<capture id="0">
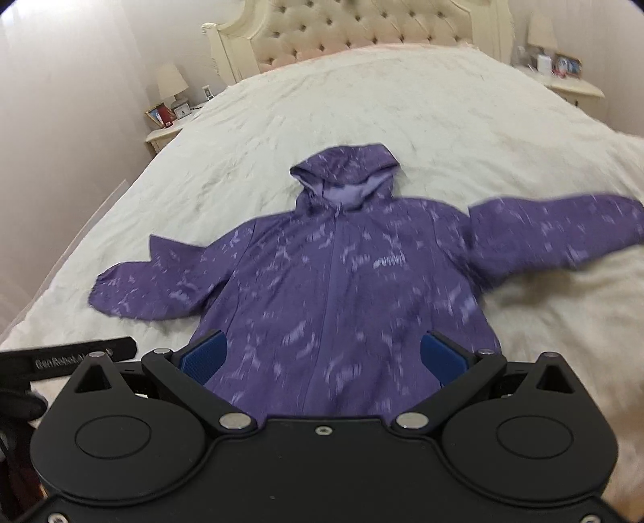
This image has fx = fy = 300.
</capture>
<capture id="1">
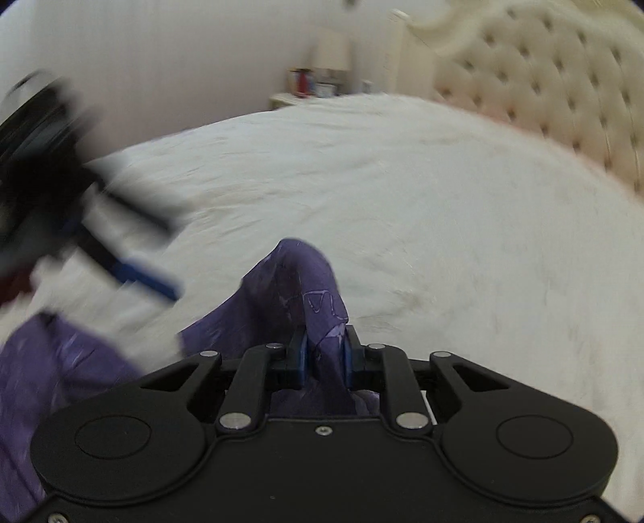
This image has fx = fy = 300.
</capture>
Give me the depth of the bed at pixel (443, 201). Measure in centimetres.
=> approximately 52.8 cm
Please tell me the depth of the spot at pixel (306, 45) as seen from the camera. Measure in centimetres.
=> approximately 133.7 cm
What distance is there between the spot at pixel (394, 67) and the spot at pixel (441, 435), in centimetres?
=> approximately 156.1 cm
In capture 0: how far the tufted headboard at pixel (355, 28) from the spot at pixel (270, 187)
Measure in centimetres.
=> approximately 128.7 cm
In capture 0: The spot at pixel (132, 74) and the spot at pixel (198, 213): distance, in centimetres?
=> approximately 157.3 cm
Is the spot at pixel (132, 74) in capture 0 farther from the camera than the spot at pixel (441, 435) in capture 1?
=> yes
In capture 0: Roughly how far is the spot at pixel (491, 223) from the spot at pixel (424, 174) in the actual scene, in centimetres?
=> approximately 21.7 cm
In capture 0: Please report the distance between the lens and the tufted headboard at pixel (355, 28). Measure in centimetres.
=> approximately 122.8 cm
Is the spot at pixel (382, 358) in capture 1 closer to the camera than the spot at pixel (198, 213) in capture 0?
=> yes
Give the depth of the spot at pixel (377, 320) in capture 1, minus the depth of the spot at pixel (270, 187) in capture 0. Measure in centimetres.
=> -32.5 cm
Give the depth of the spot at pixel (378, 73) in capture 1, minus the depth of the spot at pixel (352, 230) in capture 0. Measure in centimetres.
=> 80.5 cm
